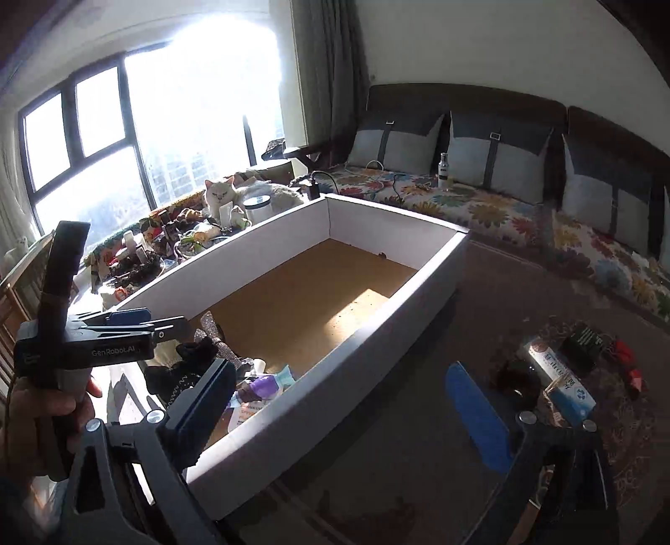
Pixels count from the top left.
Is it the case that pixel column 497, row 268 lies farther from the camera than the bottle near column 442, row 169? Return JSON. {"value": false}
